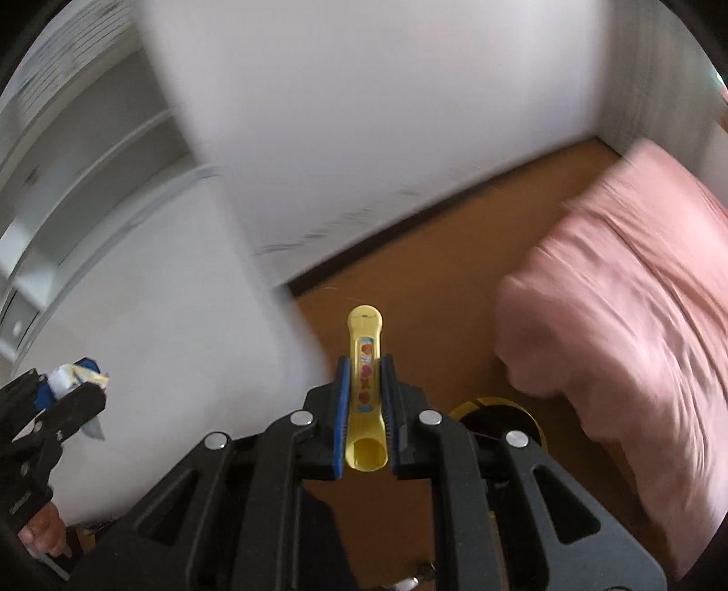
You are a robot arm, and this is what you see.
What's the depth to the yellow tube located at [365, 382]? 4.5 inches.
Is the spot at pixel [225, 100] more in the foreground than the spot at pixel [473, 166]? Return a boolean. True
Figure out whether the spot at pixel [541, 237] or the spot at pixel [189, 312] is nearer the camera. The spot at pixel [189, 312].
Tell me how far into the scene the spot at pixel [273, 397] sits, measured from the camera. 6.1 inches.
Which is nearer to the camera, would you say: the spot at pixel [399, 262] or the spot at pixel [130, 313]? The spot at pixel [130, 313].
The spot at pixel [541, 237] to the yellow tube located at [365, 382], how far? 48.4 inches.
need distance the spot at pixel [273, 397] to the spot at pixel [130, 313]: 7.8 inches.
